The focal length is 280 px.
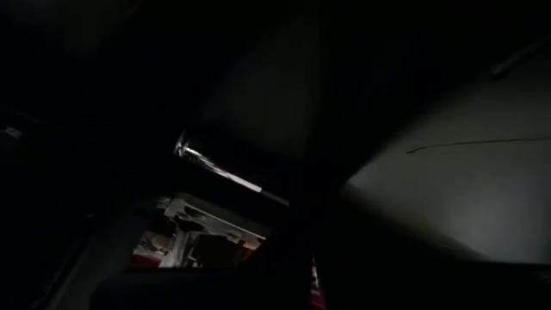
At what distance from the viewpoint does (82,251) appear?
77 mm

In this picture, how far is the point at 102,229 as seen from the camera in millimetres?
83

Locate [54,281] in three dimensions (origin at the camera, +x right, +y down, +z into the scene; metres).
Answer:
(-0.058, 0.032, 0.072)

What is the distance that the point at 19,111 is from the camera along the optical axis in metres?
0.08

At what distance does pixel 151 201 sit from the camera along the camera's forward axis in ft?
0.33

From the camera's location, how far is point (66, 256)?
7.4cm

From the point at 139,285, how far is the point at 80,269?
2.41 inches

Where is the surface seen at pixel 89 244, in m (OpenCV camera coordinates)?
(-0.054, 0.025, 0.079)

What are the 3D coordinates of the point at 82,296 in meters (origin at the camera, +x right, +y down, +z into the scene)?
(-0.059, 0.043, 0.084)

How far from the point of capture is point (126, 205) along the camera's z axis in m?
0.09

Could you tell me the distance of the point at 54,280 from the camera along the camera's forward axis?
0.07 m

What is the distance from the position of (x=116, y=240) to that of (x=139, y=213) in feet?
0.04

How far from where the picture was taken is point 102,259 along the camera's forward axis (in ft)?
0.29

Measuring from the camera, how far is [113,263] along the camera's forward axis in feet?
0.30
